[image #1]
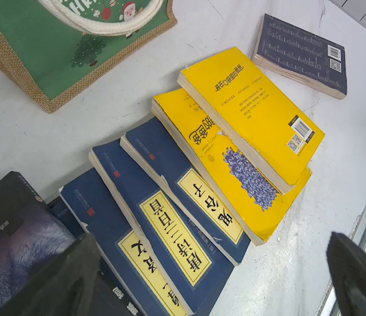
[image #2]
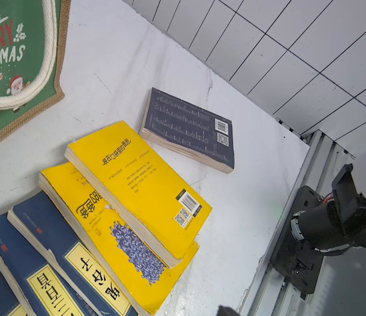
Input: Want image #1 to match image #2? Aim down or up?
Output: up
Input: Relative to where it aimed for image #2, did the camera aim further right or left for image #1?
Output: left
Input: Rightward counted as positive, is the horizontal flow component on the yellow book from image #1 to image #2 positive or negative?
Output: negative
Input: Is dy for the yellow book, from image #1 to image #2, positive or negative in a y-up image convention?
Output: negative
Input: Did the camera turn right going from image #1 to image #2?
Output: yes
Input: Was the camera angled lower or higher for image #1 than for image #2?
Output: lower
